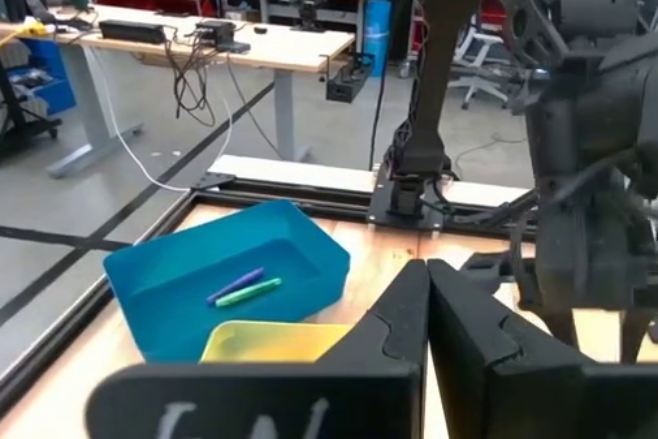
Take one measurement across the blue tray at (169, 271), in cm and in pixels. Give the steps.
Actual size ≈ 27.6 cm
Opposite edges: (126, 317), (333, 240)
Size in pixels = √((333 − 126)² + (317 − 240)²) = 221 px
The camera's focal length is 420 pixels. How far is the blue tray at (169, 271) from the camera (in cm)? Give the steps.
Depth = focal length × actual size / size in pixels = 420 × 27.6 / 221 = 52.5 cm
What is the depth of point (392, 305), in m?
0.077
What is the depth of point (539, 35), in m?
0.262
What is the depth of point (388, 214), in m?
0.721
